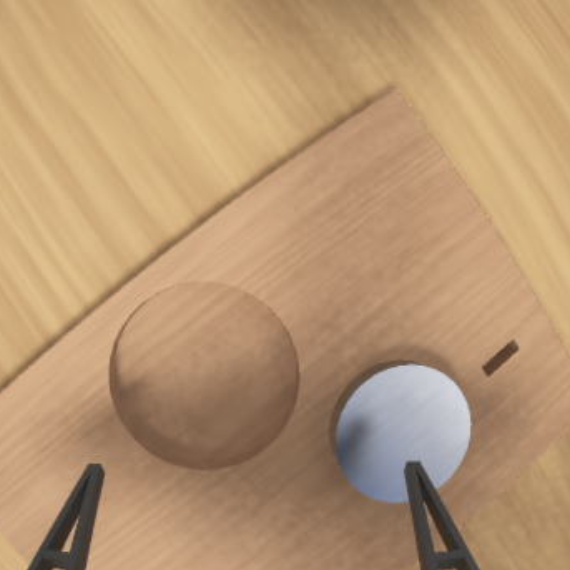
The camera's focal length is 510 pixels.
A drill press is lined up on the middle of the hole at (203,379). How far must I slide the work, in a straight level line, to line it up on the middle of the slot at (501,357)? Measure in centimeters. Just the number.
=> 9
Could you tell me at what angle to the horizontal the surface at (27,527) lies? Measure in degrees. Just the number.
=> 0
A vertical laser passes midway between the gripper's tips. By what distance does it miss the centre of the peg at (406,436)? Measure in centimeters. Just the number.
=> 4
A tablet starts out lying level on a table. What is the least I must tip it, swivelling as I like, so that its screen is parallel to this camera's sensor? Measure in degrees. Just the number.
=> 7
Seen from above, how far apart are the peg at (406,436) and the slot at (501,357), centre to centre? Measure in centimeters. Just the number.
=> 4
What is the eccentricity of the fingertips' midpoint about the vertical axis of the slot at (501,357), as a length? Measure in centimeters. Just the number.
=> 8
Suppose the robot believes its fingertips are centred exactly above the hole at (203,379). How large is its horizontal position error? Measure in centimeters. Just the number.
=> 2
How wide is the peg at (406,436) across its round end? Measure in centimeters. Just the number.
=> 4
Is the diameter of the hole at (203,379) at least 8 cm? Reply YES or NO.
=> NO
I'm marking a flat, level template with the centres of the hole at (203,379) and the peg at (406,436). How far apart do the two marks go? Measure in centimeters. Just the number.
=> 6
